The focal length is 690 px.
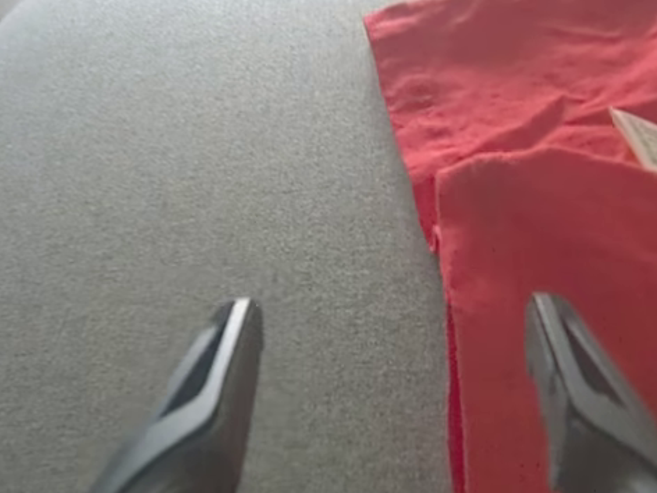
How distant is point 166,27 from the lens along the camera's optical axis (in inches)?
12.83

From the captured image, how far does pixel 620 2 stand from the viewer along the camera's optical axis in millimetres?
250

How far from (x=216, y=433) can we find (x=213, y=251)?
14.2cm

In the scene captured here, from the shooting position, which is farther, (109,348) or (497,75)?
(497,75)

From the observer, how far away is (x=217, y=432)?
79 mm

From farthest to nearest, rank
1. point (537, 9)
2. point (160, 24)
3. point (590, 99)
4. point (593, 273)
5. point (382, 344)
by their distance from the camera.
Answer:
point (160, 24)
point (537, 9)
point (590, 99)
point (382, 344)
point (593, 273)

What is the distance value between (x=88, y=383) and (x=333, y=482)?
3.02 inches

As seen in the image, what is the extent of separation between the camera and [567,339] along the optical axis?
0.297 ft

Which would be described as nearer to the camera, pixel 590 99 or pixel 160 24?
pixel 590 99

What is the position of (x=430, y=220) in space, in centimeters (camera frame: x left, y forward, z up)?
(-3.1, 20.3, 0.8)

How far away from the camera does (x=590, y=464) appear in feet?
0.255

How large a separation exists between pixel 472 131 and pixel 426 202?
0.104ft

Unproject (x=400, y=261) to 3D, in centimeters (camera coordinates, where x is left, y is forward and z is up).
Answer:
(-2.1, 20.0, -0.4)

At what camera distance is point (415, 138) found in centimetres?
22.3

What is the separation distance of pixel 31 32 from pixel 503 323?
316mm

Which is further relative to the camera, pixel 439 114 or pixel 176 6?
pixel 176 6

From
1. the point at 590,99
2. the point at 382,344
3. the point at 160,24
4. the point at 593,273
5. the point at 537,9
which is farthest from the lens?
the point at 160,24

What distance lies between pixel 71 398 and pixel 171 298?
0.038m

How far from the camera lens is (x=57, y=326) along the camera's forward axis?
213mm

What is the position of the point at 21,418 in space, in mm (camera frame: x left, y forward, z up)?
(84, 196, -47)

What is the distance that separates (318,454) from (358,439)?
1.1 cm

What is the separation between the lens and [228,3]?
329 mm

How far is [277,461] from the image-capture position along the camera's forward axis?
17.2cm
